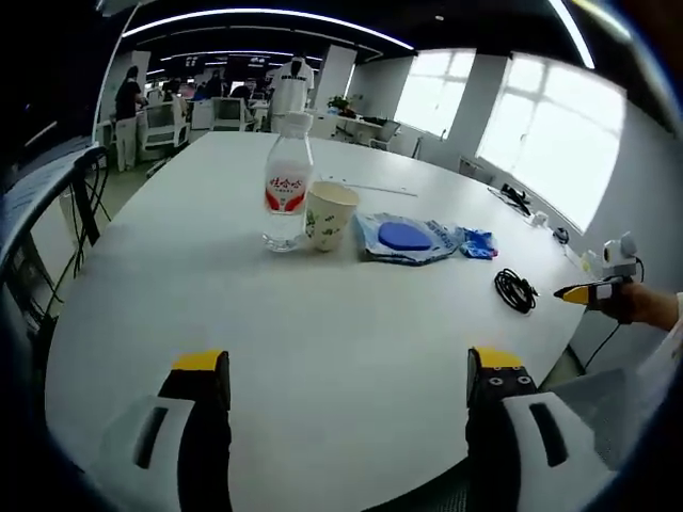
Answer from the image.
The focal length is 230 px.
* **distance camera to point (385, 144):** 118.2 inches.
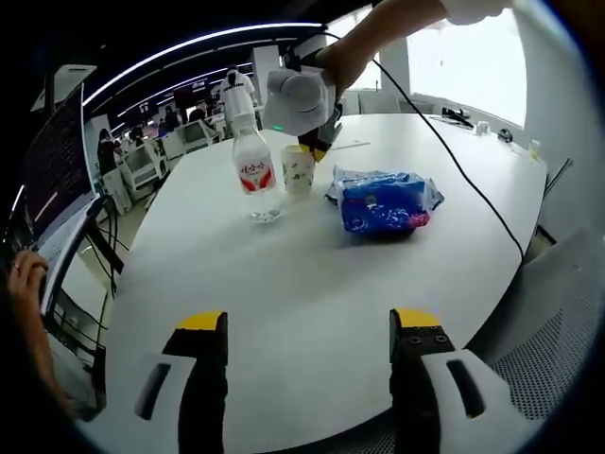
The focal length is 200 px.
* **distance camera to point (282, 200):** 14.9 inches.
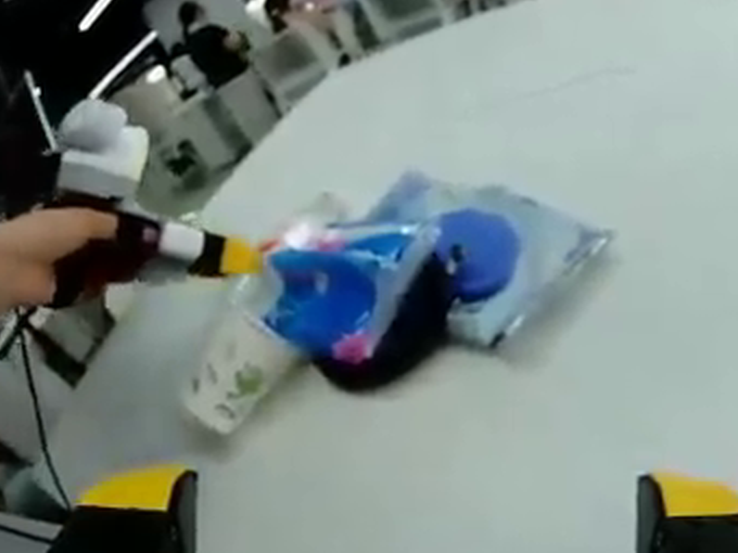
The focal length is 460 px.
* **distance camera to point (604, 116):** 15.1 inches.
